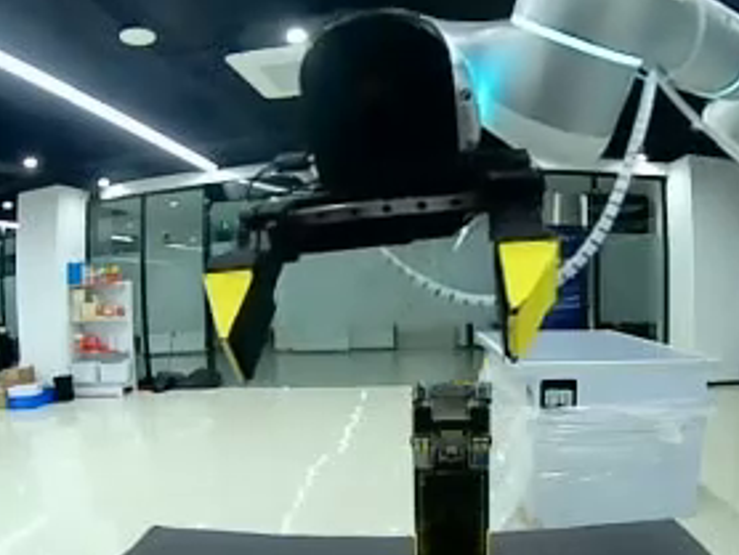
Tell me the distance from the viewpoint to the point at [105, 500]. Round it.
2.7 m
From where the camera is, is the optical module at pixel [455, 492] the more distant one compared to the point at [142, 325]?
nope
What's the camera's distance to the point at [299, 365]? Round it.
5.7 m
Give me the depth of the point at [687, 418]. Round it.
2.2 m
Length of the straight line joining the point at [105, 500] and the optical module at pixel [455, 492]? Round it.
3.3 m
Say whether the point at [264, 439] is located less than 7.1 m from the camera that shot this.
yep
